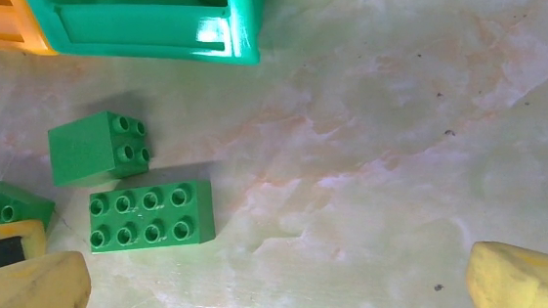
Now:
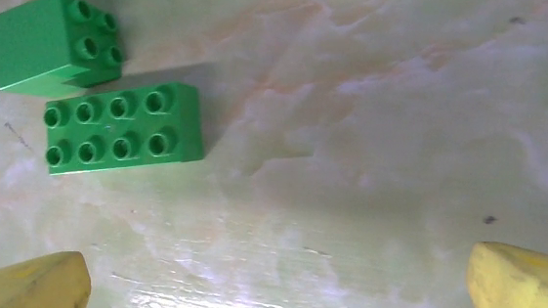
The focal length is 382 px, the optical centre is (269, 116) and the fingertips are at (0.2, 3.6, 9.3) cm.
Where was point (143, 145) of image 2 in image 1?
[169, 231]
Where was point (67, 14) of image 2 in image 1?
[112, 127]
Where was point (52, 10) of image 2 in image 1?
[101, 125]
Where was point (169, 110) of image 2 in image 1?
[189, 202]
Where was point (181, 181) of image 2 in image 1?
[197, 256]
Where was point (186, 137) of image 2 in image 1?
[202, 223]
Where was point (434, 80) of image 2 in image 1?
[391, 177]
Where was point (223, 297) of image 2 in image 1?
out of view
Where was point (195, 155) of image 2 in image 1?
[209, 237]
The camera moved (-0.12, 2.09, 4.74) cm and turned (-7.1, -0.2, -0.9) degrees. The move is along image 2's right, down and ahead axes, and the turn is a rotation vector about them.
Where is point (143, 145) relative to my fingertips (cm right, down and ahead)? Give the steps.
Same point in image 1: (169, 231)
Lens distortion: small
Corrected for the turn = (169, 231) rotated by (7.1, 0.2, 0.9) degrees = (172, 179)
Parallax in y = 179 − 145 = 34 px
Pixels from centre = 179 − 116 = 63 px
Depth = (focal length × move down − pixels from centre × move ahead) / parallax = (382 × 2.09 − 63 × 4.74) / 34 = (798.38 − 298.62) / 34 = 499.76 / 34 = 14.7 cm
Right of the camera = (x − centre x) × depth / focal length = (143 − 269) × 14.7 / 382 = -4.8 cm
Down from the camera = (y − centre y) × depth / focal length = (145 − 116) × 14.7 / 382 = 1.1 cm
From the fingertips = (right, down, depth) − fingertips = (-4.8, 1.1, 14.7) − (0.2, 3.6, 9.3) = (-5.0, -2.5, 5.4) cm
Would closing now pinch that exact spot? no
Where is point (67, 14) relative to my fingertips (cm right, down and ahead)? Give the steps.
Same point in image 1: (112, 127)
Lens distortion: small
Corrected for the turn = (112, 127) rotated by (7.1, 0.2, 0.9) degrees = (113, 77)
Parallax in y = 77 − 14 = 63 px
Pixels from centre = 77 − 116 = -39 px
Depth = (focal length × move down − pixels from centre × move ahead) / parallax = (382 × 2.09 − (-39) × 4.74) / 63 = (798.38 − (-184.86)) / 63 = 983.24 / 63 = 15.6 cm
Right of the camera = (x − centre x) × depth / focal length = (67 − 269) × 15.6 / 382 = -8.2 cm
Down from the camera = (y − centre y) × depth / focal length = (14 − 116) × 15.6 / 382 = -4.2 cm
From the fingertips = (right, down, depth) − fingertips = (-8.2, -4.2, 15.6) − (0.2, 3.6, 9.3) = (-8.4, -7.8, 6.3) cm
Would closing now pinch that exact spot? no
